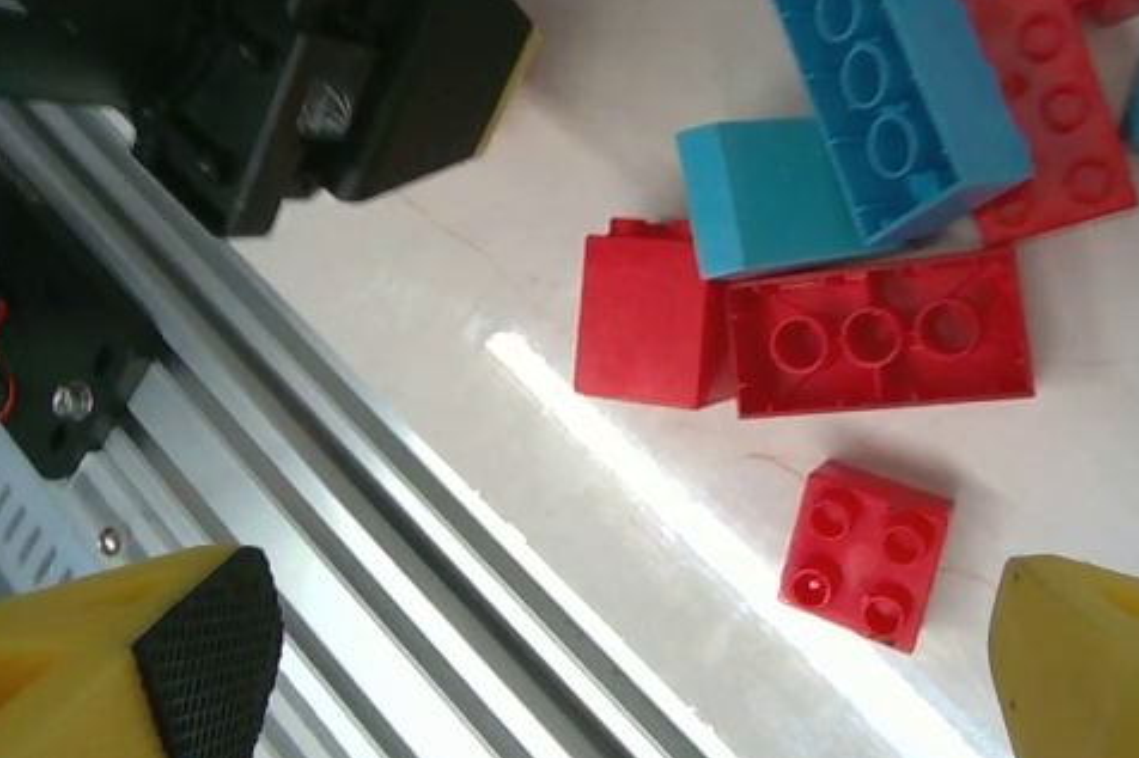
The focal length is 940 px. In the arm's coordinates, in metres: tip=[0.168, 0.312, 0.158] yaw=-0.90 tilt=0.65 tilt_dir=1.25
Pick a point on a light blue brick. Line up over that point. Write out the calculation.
Light blue brick: pixel (922, 137)
Spot straight below the gripper: (858, 436)
Gap right in the picture ≈ 0.020 m
Gap up in the picture ≈ 0.063 m
Picture right, in the arm's axes = (cos(yaw), sin(yaw)) = (cos(-0.90), sin(-0.90)) = (0.622, -0.783)
Picture up, in the arm's axes = (-sin(yaw), cos(yaw)) = (0.783, 0.622)
Move = gap right * picture right + gap up * picture up = 0.020 * (0.622, -0.783) + 0.063 * (0.783, 0.622) = (0.062, 0.024) m
Target = tip + move = (0.168, 0.312) + (0.062, 0.024) = (0.230, 0.336) m
Distance to move = sqrt(0.062^2 + 0.024^2) = 0.066 m
Already lined up (within 0.02 m)? 0.066 >= 0.02, so no
